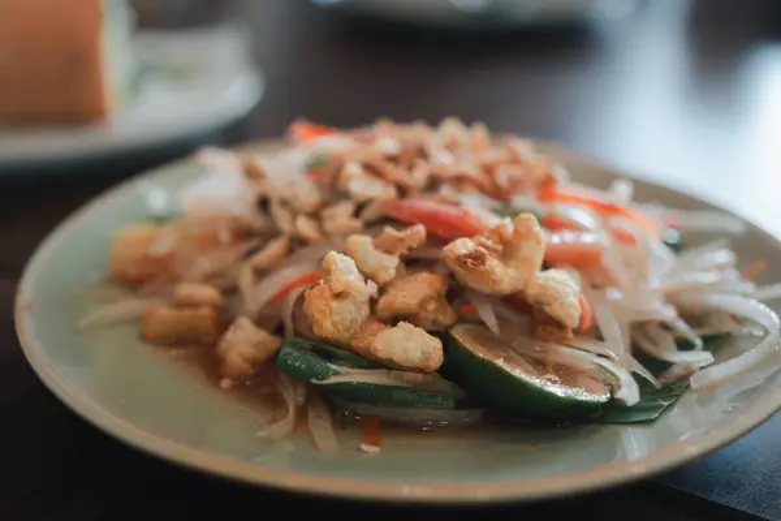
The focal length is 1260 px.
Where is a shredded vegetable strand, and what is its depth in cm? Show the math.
Pixel: (322, 426)
Endpoints: (313, 394), (329, 453)
Apparent span = sqrt((329 - 313)^2 + (453 - 394)^2) = 61 px
Actual span ≈ 2.0 cm
Distance from the camera = focal length * actual span / apparent span = 1260 * 2.0 / 61 = 41.3 cm
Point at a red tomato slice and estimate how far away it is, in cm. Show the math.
Pixel: (436, 218)
Endpoints: (384, 205), (484, 229)
Apparent span = sqrt((484 - 384)^2 + (229 - 205)^2) = 103 px
Actual span ≈ 3.8 cm
Distance from the camera = focal length * actual span / apparent span = 1260 * 3.8 / 103 = 46.5 cm
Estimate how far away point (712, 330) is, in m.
0.462
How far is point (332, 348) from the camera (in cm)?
42.8
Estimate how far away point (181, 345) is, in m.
0.460
